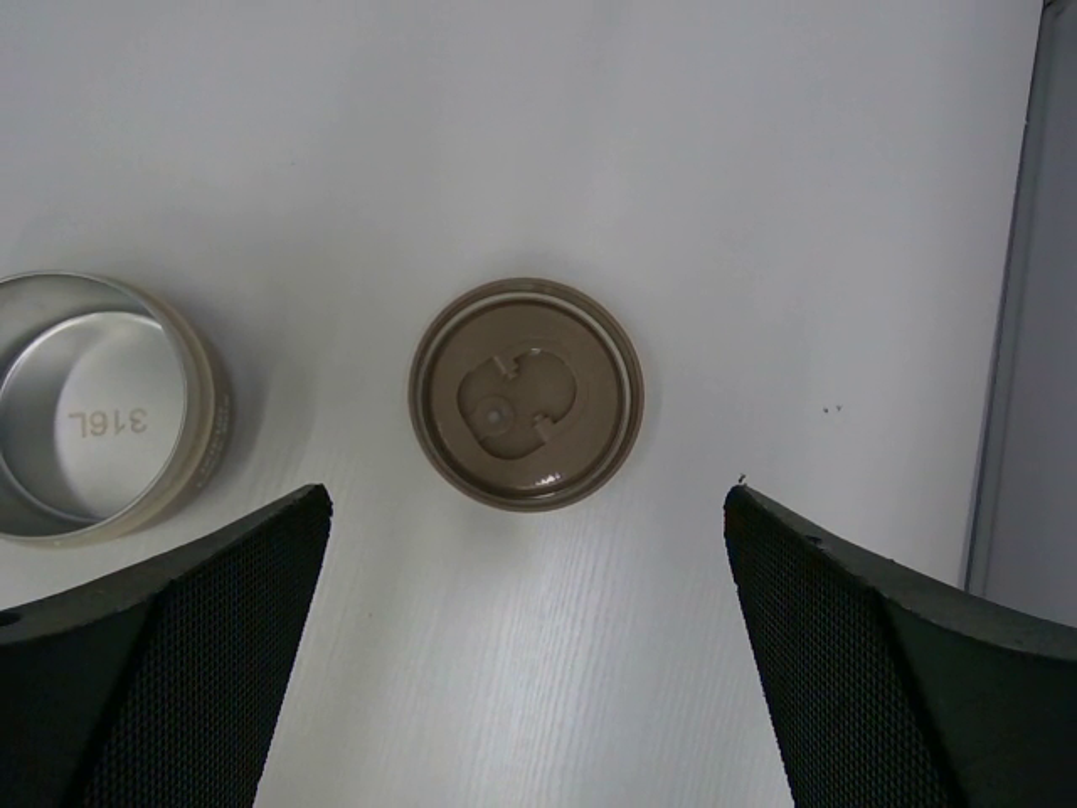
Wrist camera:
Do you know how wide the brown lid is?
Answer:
Roughly 4.6 in.
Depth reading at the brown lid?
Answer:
The depth is 13.1 in.
